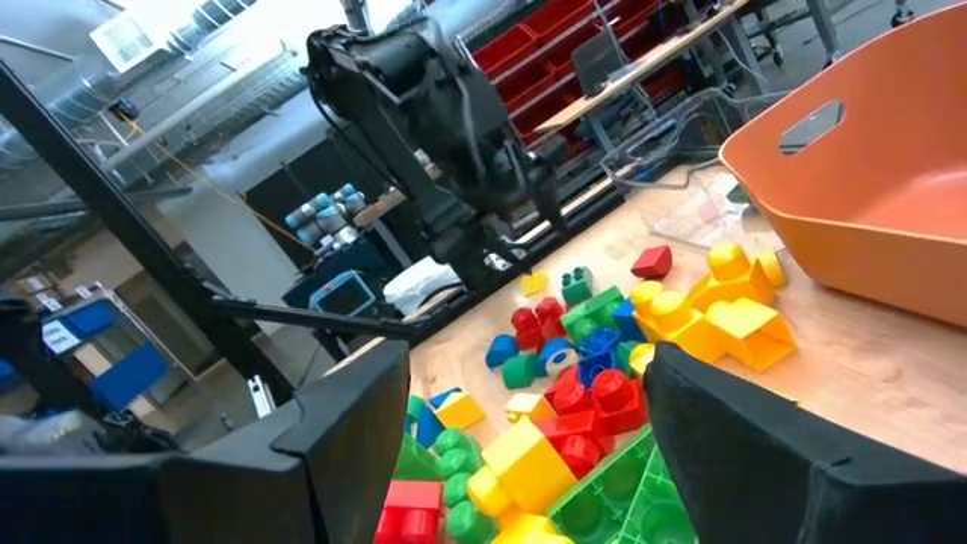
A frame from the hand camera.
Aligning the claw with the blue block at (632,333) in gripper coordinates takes 11.7 cm to the right and 14.4 cm down.
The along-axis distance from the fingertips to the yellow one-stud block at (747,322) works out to 19.8 cm.
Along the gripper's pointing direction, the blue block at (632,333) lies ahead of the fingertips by 28.9 cm.
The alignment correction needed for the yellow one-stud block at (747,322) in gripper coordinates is 16.3 cm to the right and 8.9 cm down.
